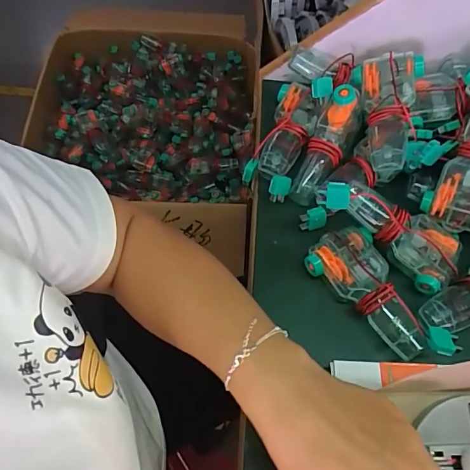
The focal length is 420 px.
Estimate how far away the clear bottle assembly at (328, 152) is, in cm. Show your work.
Opposite edges: (354, 87), (303, 206)
Real span ≈ 13.2 cm
Span in the image = sqrt((354 - 303)^2 + (206 - 87)^2) = 129 px
Depth = focal length * real span / span in the image = 420 * 13.2 / 129 = 43.0 cm
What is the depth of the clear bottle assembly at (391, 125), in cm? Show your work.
Opposite edges: (388, 52), (388, 182)
Real span ≈ 12.9 cm
Span in the image = 182 - 52 = 130 px
Depth = focal length * real span / span in the image = 420 * 12.9 / 130 = 41.7 cm
